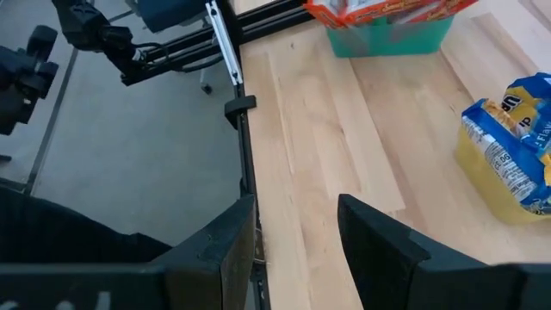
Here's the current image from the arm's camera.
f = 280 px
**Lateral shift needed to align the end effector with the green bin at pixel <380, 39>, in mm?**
right by 160 millimeters

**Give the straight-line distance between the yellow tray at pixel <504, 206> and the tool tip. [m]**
0.305 meters

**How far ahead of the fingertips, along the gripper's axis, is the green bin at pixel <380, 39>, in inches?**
15.2 inches

